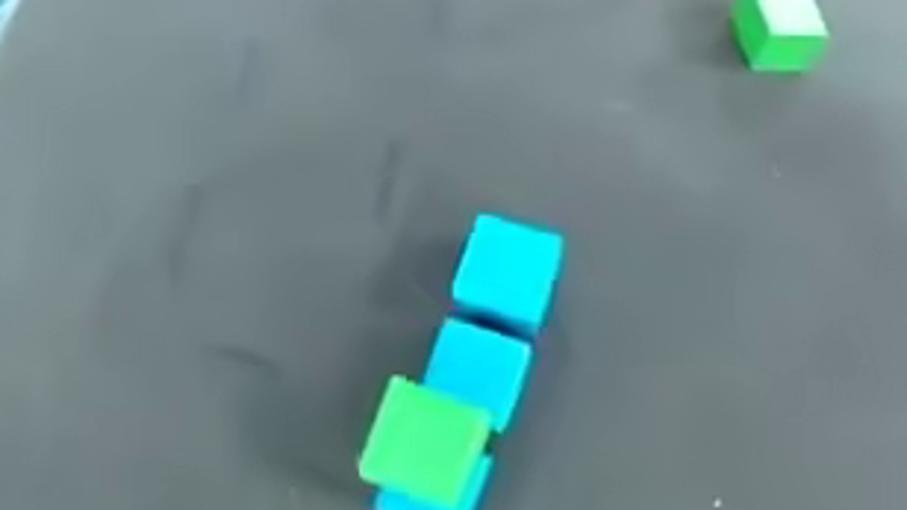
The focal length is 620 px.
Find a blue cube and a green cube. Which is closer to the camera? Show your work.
Blue cube: pixel (513, 260), depth ≈ 20.1 cm
Green cube: pixel (428, 437), depth ≈ 17.0 cm
Depths: 17.0 < 20.1
Closer: green cube
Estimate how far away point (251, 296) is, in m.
0.252
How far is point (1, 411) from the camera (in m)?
0.276
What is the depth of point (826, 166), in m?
0.206
